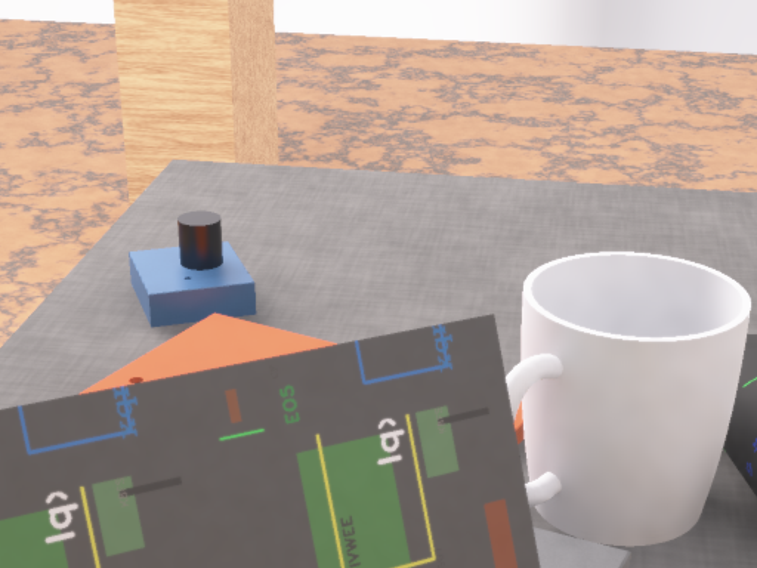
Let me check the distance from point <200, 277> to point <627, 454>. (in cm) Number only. 33
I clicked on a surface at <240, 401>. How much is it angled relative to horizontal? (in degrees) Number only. 64
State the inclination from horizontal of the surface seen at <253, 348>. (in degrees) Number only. 0
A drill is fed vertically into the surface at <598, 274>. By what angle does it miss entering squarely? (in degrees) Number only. 90
